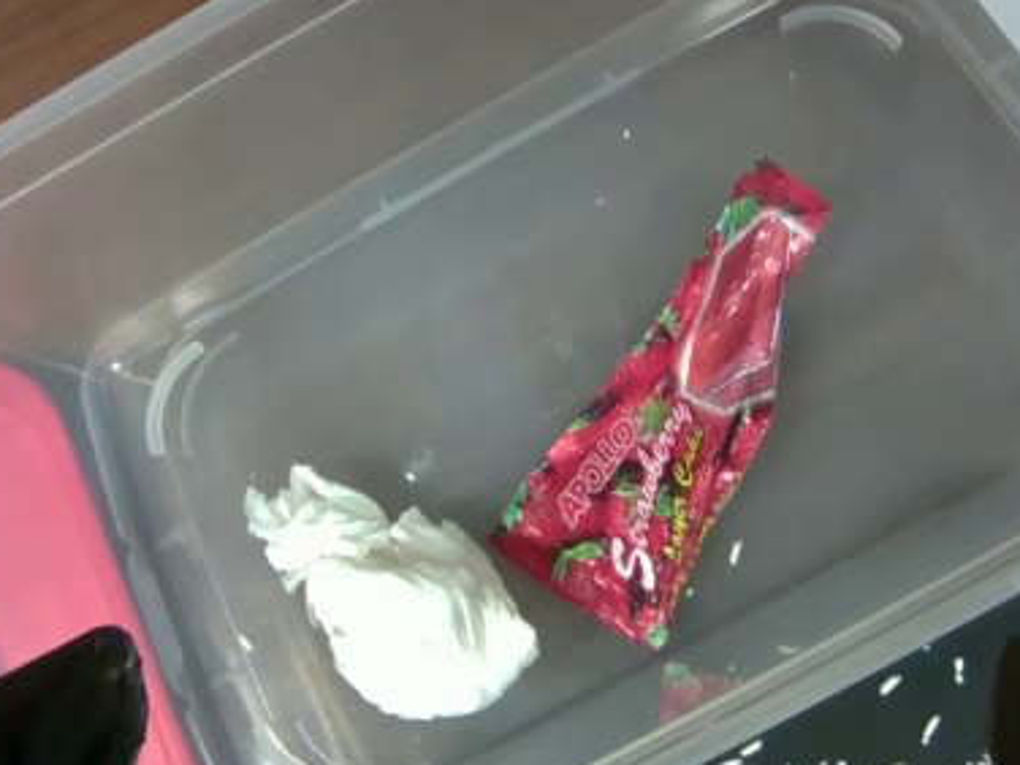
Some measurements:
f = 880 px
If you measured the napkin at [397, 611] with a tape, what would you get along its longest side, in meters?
0.075 m

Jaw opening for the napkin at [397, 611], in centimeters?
4.4 cm

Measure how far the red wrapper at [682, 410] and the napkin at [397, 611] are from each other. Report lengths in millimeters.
92 mm

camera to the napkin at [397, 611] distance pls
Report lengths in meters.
0.215 m

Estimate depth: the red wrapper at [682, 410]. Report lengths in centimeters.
24.5 cm

